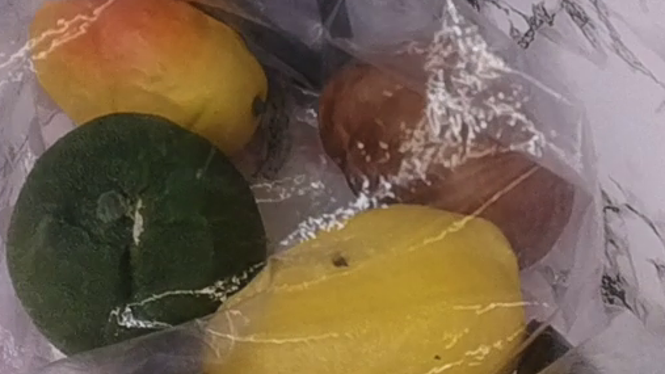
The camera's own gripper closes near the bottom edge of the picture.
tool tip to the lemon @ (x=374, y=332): 0.020m.
